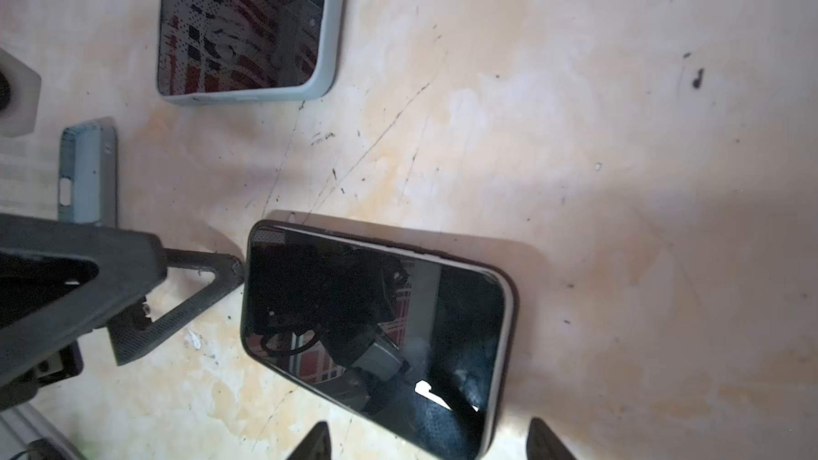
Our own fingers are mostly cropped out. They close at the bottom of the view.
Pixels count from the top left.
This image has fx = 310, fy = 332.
The side offset from the fingertips to the black-cased phone seen at (375, 340) works out to 2.0 centimeters left.
The approach depth from the fingertips to the black-cased phone seen at (375, 340) is about 4.5 centimeters.
The horizontal and vertical correction to target the light-cased phone seen at (242, 47) is 9.7 centimeters left and 11.3 centimeters up.
